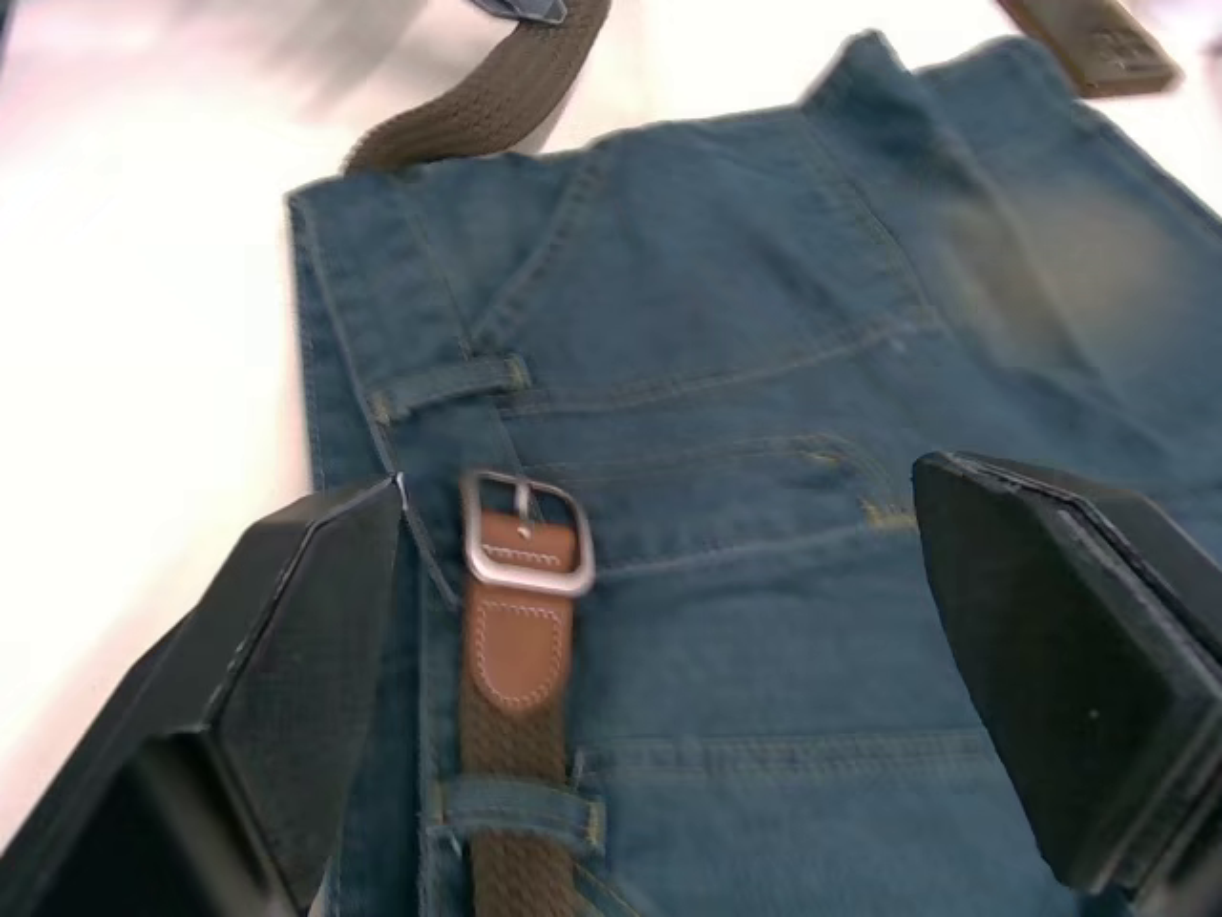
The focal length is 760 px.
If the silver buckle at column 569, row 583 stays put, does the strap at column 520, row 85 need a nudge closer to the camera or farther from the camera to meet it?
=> closer
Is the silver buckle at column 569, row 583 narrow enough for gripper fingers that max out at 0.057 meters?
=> Yes.
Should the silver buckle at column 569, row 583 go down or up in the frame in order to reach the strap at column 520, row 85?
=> up
